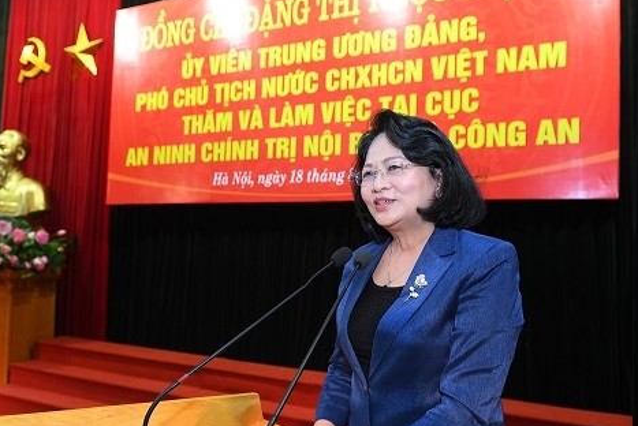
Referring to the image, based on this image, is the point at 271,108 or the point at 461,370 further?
the point at 271,108

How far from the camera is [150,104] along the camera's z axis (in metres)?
4.26

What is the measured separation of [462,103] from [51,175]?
334cm

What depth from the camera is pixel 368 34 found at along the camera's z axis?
3.48 meters

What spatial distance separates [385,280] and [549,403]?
2.19 m

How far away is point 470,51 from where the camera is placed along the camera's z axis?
10.5 ft

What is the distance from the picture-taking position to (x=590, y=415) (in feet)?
9.48

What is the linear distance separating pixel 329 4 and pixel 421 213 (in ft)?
8.51

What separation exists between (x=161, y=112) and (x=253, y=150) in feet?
2.61

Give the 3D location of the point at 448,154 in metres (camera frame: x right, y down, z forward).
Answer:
(0.26, -0.11, 1.30)

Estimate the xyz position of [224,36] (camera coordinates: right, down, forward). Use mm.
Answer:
(-581, -1086, 3997)

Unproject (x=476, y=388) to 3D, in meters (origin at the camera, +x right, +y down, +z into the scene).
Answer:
(0.26, 0.30, 1.09)

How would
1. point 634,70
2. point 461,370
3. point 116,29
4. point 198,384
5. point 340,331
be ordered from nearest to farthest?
point 461,370
point 340,331
point 634,70
point 198,384
point 116,29

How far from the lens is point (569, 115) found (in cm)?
292

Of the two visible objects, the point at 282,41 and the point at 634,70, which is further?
the point at 282,41

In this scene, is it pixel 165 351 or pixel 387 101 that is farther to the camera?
pixel 165 351

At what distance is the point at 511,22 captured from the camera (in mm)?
3090

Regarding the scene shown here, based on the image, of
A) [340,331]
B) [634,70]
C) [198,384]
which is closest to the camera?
[340,331]

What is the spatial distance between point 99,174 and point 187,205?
849 millimetres

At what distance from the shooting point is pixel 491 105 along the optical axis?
3114mm

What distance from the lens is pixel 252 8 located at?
3.89 metres

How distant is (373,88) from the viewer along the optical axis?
3454mm

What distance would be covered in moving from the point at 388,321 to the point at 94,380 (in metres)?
3.09
